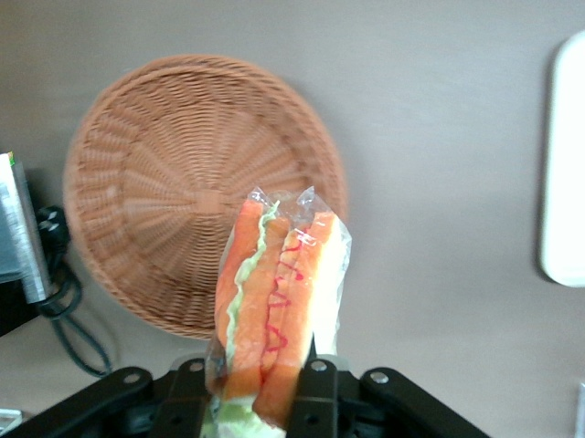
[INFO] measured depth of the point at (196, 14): 37.5cm
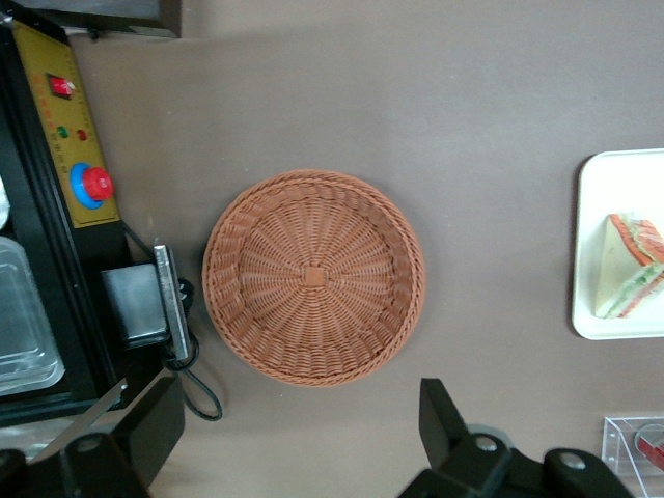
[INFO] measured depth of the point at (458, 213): 55.9cm
